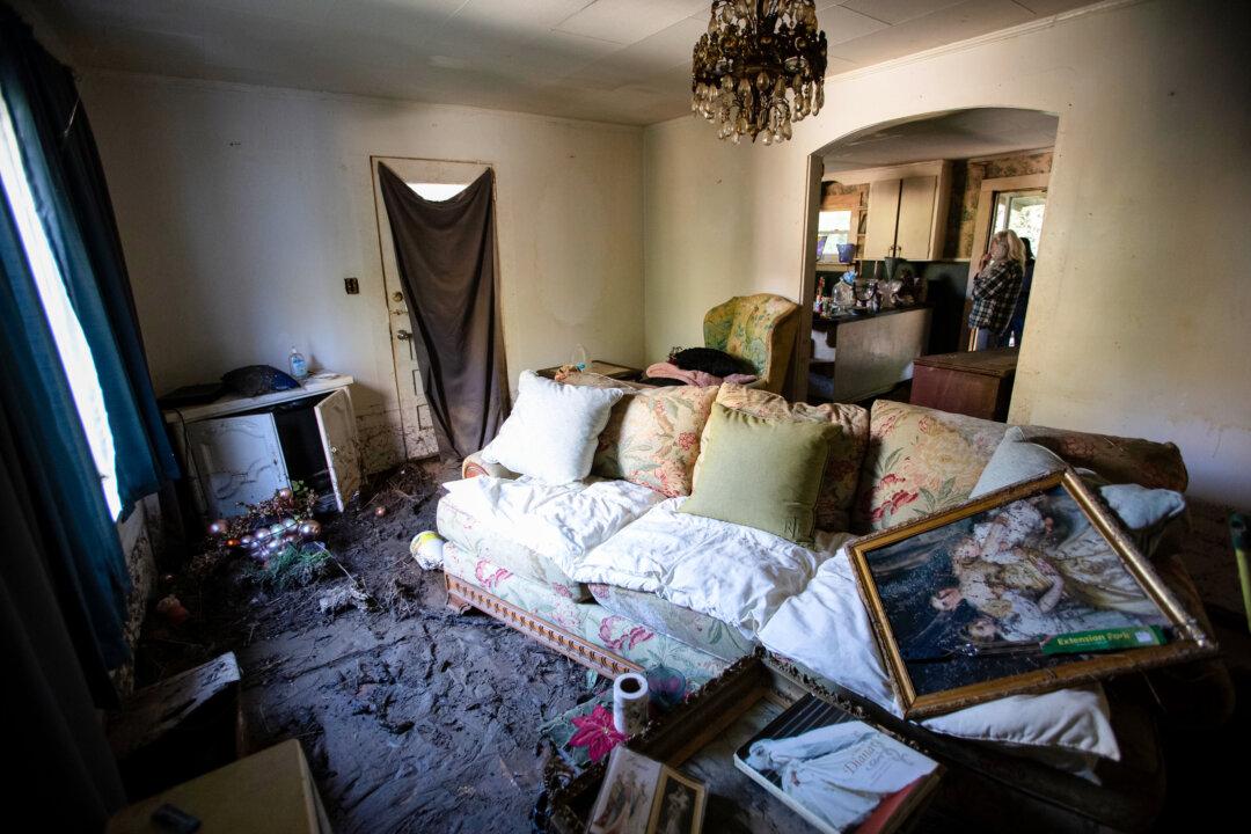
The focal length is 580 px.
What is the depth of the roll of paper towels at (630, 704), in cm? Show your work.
Edges: (631, 671), (630, 737)
Actual size ≈ 16.6 cm
Size in the image = sqrt((631 - 630)^2 + (737 - 671)^2) = 66 px
Depth = focal length * actual size / size in the image = 580 * 16.6 / 66 = 145.9 cm
